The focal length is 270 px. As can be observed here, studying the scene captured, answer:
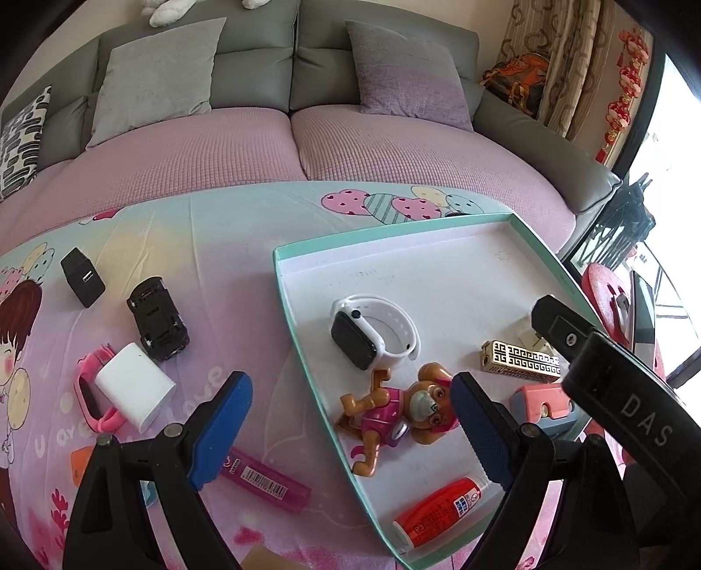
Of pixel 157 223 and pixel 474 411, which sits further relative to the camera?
pixel 157 223

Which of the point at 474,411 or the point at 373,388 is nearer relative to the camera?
the point at 474,411

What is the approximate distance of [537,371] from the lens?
0.173m

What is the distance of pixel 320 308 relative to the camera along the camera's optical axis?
20.1 centimetres

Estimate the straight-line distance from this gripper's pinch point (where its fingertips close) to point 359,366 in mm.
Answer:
43

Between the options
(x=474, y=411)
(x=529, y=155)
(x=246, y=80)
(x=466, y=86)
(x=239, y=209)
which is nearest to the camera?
(x=474, y=411)

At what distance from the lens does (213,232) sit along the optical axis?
0.774 feet

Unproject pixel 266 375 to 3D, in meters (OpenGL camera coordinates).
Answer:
(-0.055, -0.049, -0.166)

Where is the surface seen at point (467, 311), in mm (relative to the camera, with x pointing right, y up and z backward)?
(102, -8, -218)

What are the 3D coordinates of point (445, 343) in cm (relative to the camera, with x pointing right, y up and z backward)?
(7.4, -3.2, -19.7)

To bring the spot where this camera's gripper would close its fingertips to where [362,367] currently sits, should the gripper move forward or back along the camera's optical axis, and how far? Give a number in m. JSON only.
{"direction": "forward", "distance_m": 0.039}

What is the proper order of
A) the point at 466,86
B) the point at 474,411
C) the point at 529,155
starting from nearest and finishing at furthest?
the point at 474,411
the point at 529,155
the point at 466,86

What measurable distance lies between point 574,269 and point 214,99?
5.625ft

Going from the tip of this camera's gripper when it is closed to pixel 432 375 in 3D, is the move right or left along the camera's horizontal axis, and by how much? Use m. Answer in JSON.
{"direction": "right", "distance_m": 0.049}

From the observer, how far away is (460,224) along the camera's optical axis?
260 mm

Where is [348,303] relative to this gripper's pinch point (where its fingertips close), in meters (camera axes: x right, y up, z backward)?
(-0.001, 0.034, -0.049)

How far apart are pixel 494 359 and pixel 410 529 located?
130mm

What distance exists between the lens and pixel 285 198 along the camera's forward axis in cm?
28.5

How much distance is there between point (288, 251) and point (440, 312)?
0.430 feet

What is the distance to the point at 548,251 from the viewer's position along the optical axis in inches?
9.90

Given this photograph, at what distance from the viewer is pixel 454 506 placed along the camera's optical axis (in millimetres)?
112

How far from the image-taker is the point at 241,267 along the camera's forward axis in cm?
21.5

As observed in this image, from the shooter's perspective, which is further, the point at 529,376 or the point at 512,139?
the point at 512,139

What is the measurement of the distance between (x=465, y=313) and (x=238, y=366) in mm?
185

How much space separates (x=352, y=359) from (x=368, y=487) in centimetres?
8.4

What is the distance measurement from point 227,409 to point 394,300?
15.8 centimetres

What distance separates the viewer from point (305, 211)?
272 millimetres
